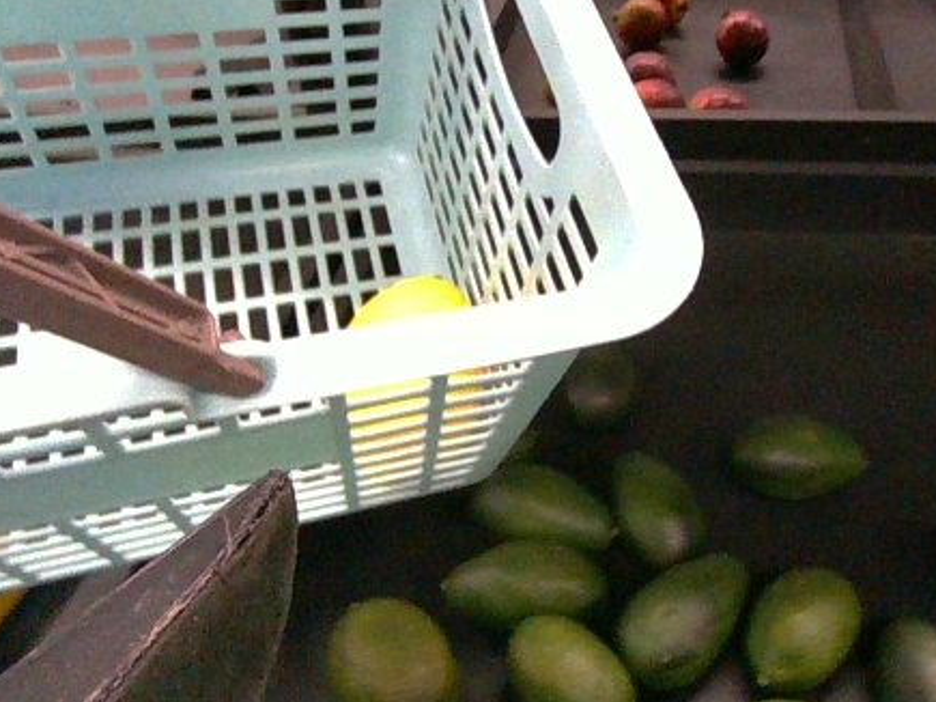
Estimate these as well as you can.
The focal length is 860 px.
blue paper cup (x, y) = no blue paper cup in view
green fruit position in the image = [571, 677]
